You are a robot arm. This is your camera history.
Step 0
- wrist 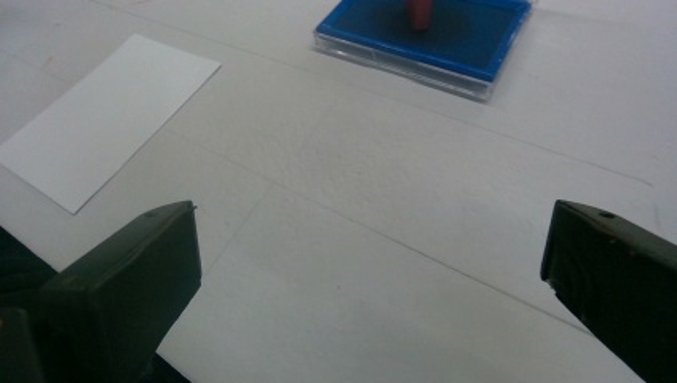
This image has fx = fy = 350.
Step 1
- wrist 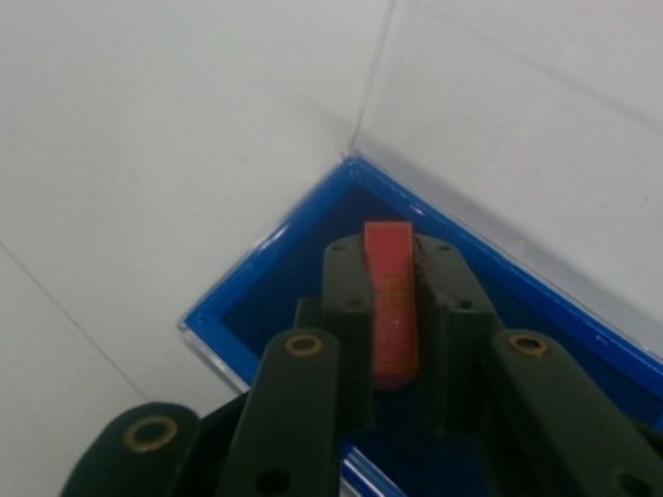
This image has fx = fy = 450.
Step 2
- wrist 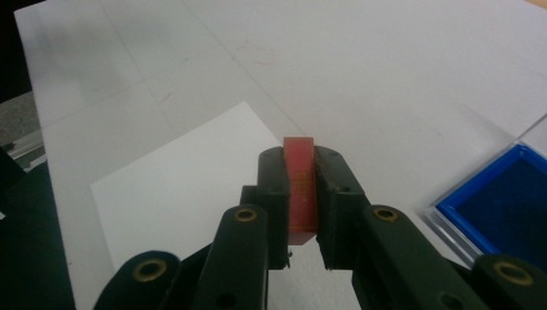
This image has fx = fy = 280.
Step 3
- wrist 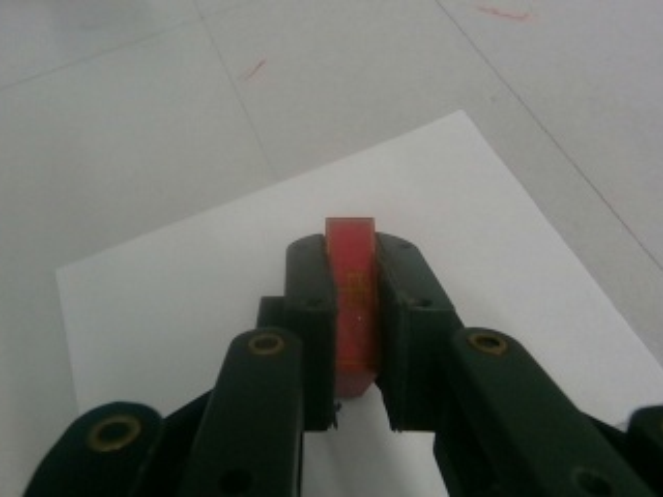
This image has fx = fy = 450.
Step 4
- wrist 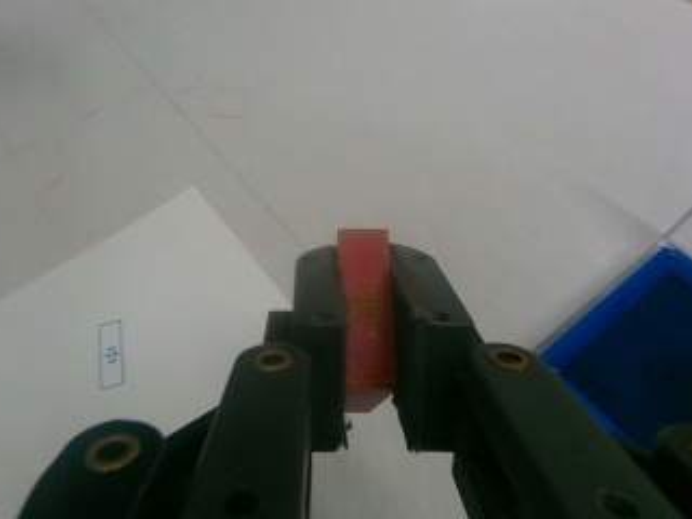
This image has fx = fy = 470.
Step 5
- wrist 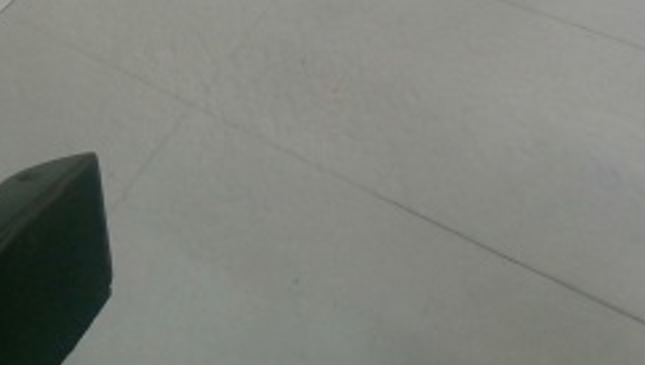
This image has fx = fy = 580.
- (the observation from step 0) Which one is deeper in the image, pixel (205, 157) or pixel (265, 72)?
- It would be pixel (265, 72).
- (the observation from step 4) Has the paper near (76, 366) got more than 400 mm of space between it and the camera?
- no
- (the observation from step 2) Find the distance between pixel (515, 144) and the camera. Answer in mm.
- Approximately 193 mm.
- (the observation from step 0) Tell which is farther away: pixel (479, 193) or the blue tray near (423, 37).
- That would be the blue tray near (423, 37).
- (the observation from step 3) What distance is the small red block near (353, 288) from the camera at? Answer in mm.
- Approximately 96 mm.
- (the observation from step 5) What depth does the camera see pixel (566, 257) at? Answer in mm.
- Close to 172 mm.
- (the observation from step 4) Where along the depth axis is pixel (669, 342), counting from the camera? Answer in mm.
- About 174 mm.
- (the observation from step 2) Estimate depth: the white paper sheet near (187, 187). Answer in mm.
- Somewhere near 218 mm.
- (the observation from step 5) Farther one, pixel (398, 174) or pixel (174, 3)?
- I think pixel (174, 3).
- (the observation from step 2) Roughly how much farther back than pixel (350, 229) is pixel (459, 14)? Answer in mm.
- That's about 227 mm.
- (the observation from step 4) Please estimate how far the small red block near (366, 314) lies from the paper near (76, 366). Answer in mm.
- Looks like 152 mm.
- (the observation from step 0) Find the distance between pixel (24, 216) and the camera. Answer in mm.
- About 223 mm from the camera.
